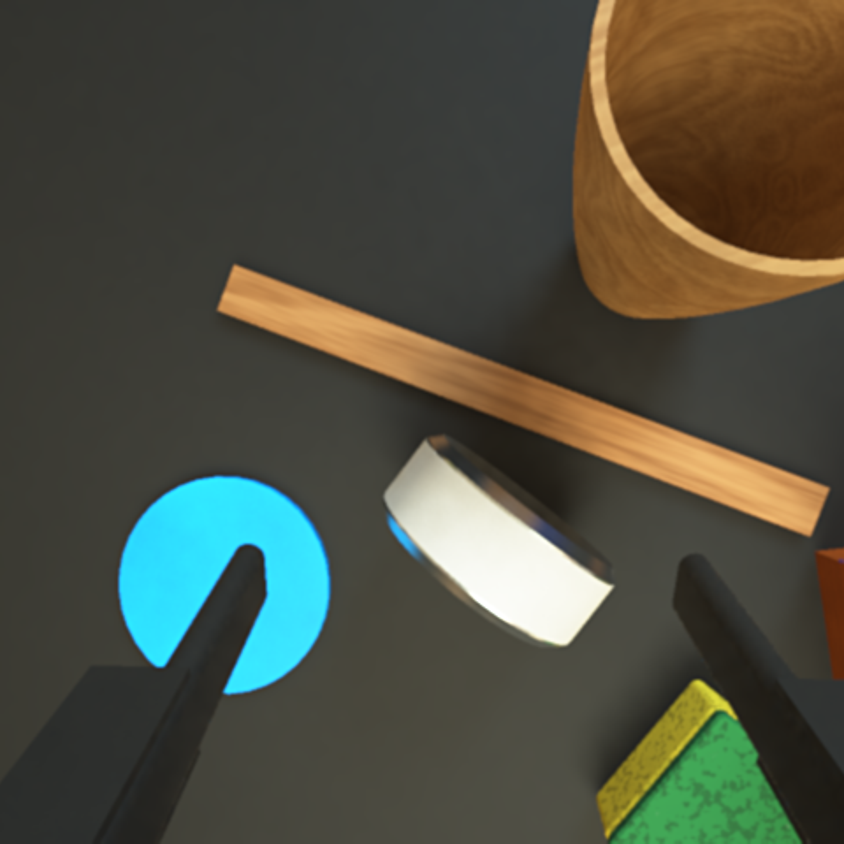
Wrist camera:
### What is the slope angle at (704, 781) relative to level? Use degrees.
0°

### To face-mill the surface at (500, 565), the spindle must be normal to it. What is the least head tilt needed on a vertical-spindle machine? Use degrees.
2°

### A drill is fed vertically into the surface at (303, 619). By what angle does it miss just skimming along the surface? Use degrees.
90°

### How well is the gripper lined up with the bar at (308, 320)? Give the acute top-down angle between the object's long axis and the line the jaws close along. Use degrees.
20°

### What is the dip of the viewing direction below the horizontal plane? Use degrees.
83°

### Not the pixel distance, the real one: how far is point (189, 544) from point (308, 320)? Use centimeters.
11.3 centimetres

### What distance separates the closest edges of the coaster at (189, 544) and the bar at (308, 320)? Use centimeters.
6.6 centimetres

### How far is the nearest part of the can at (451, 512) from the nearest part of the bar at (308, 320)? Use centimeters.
2.0 centimetres

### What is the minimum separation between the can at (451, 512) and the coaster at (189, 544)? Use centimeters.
4.8 centimetres

